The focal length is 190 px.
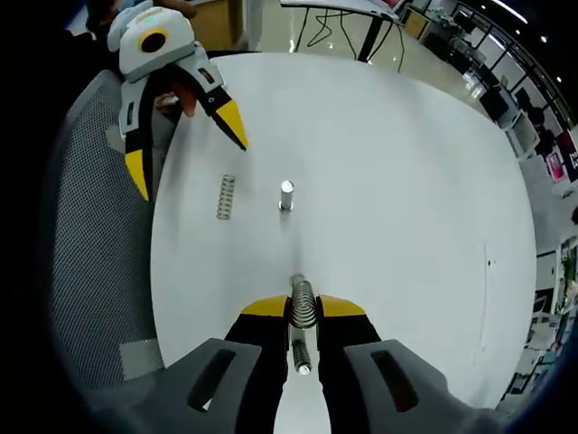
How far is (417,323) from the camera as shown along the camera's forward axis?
19.5 cm

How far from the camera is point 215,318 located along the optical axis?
0.18 m

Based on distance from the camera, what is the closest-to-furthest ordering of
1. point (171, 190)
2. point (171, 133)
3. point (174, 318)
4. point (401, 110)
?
point (174, 318) < point (171, 190) < point (171, 133) < point (401, 110)

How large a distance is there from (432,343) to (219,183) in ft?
1.27

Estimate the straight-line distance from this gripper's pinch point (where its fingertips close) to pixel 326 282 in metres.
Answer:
0.09

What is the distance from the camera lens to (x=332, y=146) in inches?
10.01

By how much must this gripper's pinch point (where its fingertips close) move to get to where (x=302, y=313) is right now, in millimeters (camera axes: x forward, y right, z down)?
(-23, 0, -4)

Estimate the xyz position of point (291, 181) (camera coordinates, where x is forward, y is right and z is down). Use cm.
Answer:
(23.4, -0.6, -4.2)

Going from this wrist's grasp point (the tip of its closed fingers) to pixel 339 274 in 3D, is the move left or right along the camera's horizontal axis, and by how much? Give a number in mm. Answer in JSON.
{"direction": "right", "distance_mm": 45}

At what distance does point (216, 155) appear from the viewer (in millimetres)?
237

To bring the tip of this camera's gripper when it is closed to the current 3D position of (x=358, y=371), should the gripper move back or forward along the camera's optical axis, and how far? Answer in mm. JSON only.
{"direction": "back", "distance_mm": 85}

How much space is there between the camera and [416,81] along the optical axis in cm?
34.9

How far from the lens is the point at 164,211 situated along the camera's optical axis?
211 mm

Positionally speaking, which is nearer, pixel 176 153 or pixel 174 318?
pixel 174 318

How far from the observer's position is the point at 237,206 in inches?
8.65

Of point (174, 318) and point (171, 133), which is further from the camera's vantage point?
point (171, 133)

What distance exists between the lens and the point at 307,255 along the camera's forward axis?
0.21 m

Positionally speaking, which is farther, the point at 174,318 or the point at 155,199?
the point at 155,199

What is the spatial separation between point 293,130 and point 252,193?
111 millimetres

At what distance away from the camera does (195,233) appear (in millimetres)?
207

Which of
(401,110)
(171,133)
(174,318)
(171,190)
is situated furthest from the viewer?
(401,110)

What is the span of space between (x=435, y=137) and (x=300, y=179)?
1.016 feet

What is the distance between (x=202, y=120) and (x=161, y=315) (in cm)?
29.0

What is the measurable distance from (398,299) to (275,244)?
0.564 ft

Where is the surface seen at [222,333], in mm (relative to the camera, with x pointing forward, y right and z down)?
(177, -83, 134)

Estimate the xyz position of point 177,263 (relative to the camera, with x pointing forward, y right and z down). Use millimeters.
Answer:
(195, -143, 58)

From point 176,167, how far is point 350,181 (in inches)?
9.58
